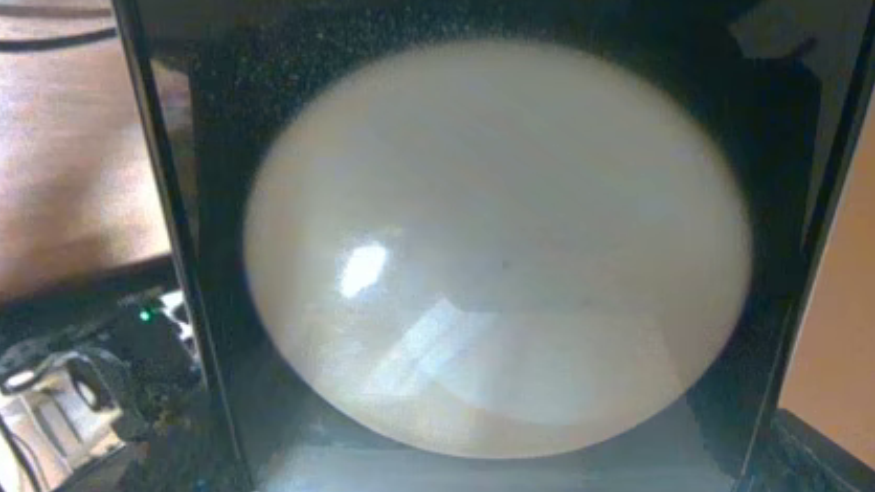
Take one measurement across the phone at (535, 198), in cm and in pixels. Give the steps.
Actual size ≈ 7.3 cm
Opposite edges: (164, 198), (838, 198)
Size in pixels = 838 - 164 = 674 px
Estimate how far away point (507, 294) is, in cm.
7.8
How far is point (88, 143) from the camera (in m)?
0.341
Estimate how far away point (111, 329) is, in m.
0.497
